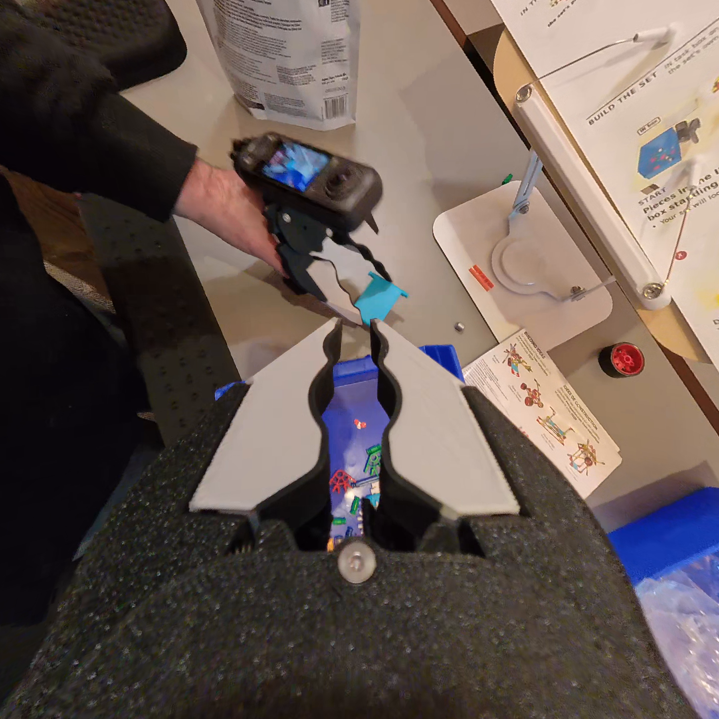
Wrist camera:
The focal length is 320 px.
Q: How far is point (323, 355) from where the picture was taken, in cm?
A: 11 cm.
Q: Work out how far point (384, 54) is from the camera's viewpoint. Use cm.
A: 49 cm.
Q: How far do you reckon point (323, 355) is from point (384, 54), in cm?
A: 60 cm.
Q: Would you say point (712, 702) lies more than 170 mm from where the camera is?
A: Yes.
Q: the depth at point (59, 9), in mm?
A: 427 mm.
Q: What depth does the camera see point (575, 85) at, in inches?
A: 10 in.
